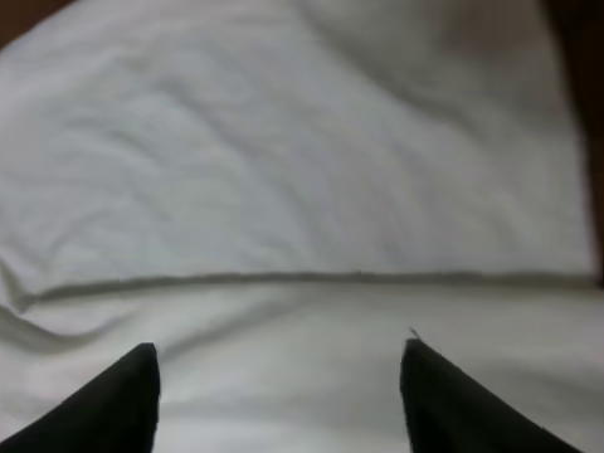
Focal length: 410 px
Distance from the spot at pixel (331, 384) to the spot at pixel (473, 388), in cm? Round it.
17
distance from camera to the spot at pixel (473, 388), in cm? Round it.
7
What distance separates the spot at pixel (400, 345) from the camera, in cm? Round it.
22
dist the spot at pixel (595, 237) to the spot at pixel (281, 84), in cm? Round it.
16
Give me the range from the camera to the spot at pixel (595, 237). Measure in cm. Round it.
18
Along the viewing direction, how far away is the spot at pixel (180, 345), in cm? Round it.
26
